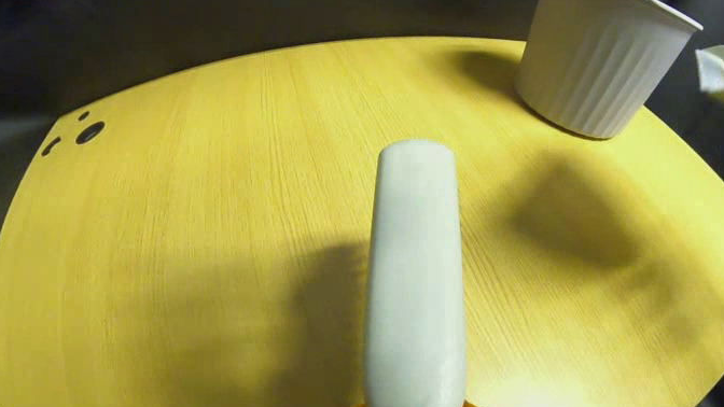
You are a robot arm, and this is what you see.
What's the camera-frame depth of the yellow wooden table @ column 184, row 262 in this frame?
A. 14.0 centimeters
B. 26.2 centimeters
B
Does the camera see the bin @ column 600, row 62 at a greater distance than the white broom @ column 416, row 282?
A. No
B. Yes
B
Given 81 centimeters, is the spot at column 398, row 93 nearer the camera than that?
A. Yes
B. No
A
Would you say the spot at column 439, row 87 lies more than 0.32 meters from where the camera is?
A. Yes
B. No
A
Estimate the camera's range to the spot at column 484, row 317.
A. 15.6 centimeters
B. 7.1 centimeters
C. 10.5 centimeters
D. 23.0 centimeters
D
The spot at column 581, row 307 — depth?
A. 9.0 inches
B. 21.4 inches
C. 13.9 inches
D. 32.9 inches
A
